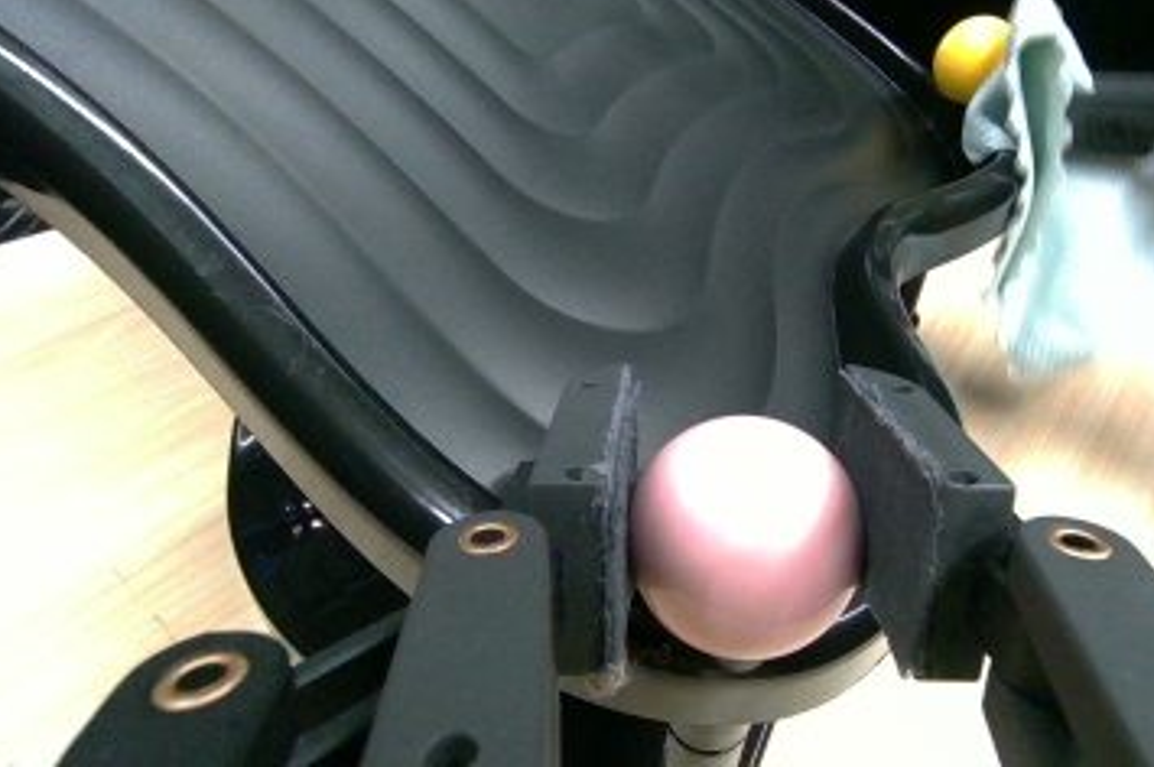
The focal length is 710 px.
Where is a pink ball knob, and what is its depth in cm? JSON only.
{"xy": [746, 534], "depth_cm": 8.0}
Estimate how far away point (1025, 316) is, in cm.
26.2
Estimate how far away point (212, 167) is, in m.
0.102
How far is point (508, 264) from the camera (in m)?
0.136
